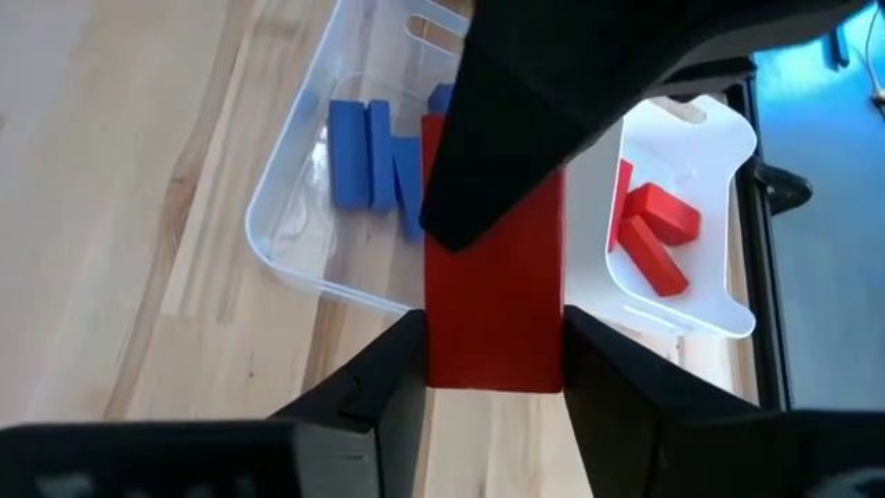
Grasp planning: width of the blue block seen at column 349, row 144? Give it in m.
Around 0.025m across.
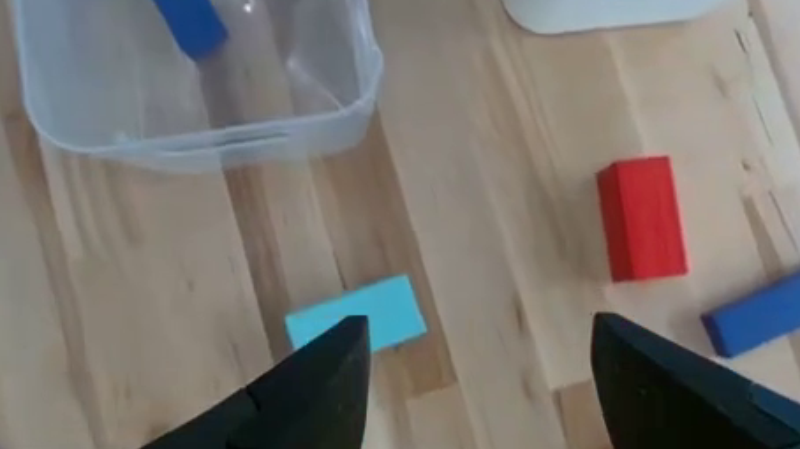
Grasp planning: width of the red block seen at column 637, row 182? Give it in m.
Around 0.038m across.
